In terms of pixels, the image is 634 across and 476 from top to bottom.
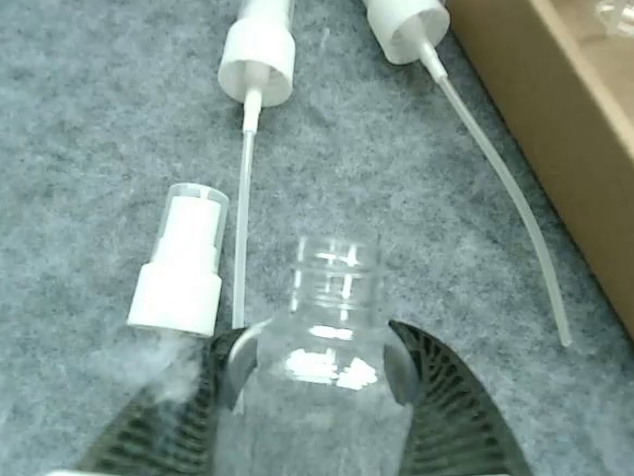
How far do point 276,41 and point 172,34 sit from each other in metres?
0.046

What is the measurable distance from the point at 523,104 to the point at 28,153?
0.514 feet

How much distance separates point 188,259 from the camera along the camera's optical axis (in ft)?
0.444

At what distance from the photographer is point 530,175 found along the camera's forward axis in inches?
6.35

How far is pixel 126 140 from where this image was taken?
162mm

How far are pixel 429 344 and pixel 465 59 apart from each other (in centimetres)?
11.0

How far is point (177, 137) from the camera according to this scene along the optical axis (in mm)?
163

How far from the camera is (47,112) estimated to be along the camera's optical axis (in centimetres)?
16.5

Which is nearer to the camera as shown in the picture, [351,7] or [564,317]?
[564,317]

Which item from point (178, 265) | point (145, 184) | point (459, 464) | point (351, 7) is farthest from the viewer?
point (351, 7)

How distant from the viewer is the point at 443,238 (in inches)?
6.08

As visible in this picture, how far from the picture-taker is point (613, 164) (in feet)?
0.409

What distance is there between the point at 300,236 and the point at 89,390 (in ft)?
0.244

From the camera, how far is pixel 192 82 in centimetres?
16.9

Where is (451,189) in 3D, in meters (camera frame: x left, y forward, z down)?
(-0.044, 0.159, -0.016)

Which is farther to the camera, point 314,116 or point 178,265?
point 314,116

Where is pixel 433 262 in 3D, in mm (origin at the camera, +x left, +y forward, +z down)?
(-36, 152, 7)

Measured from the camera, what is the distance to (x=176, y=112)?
0.166 metres

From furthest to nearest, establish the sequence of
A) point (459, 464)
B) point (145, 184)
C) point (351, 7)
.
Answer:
point (351, 7)
point (145, 184)
point (459, 464)

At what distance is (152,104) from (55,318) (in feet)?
0.244

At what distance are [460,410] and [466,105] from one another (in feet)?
0.368

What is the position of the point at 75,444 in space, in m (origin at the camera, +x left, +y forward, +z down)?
(0.066, 0.137, 0.057)

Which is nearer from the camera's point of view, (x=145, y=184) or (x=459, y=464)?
(x=459, y=464)
